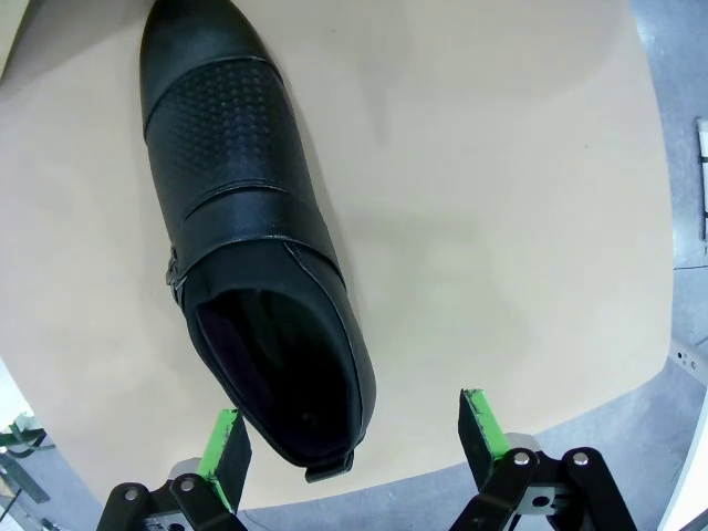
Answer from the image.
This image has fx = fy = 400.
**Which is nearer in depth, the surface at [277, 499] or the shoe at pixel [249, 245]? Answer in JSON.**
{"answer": "shoe at pixel [249, 245]"}

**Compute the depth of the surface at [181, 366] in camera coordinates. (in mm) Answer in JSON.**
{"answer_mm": 272}

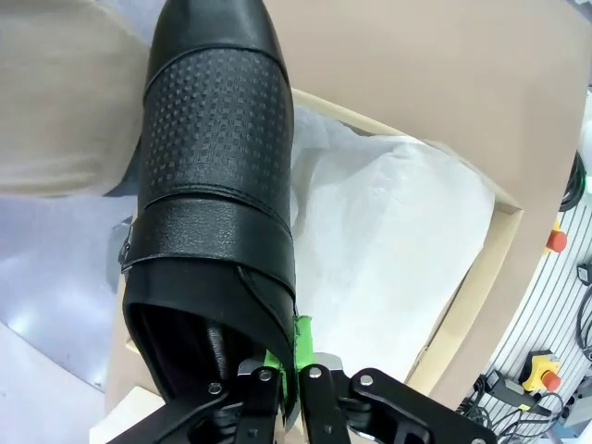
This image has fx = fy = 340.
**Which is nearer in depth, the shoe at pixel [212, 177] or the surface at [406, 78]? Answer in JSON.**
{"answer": "shoe at pixel [212, 177]"}

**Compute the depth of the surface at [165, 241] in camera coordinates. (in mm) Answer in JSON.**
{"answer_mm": 102}

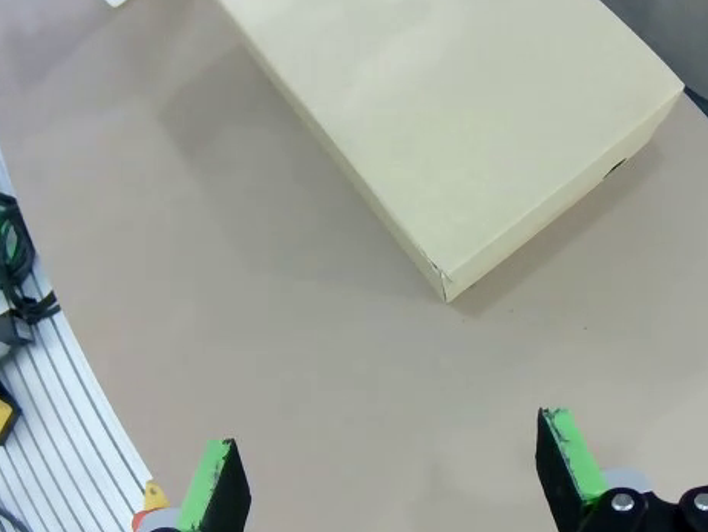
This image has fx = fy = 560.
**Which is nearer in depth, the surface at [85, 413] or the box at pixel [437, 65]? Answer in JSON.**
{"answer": "box at pixel [437, 65]"}

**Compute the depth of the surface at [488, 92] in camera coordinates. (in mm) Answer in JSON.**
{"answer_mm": 344}

